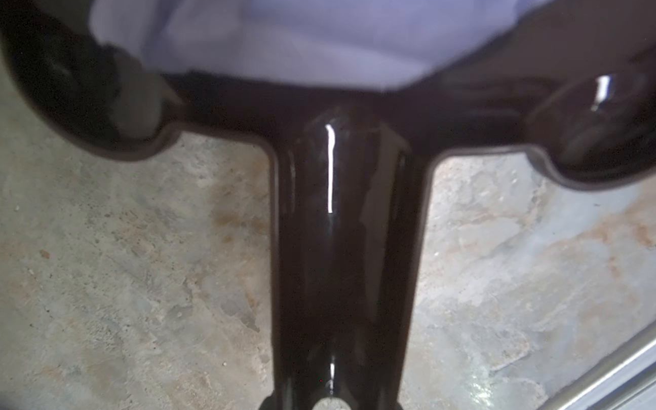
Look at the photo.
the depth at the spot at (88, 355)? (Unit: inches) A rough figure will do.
6 in
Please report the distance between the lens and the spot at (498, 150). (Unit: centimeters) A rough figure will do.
10 cm
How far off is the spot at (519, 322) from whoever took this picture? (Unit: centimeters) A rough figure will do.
13 cm
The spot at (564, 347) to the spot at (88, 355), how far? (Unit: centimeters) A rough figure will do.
21 cm
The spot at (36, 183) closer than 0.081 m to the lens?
No
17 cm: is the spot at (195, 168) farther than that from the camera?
No
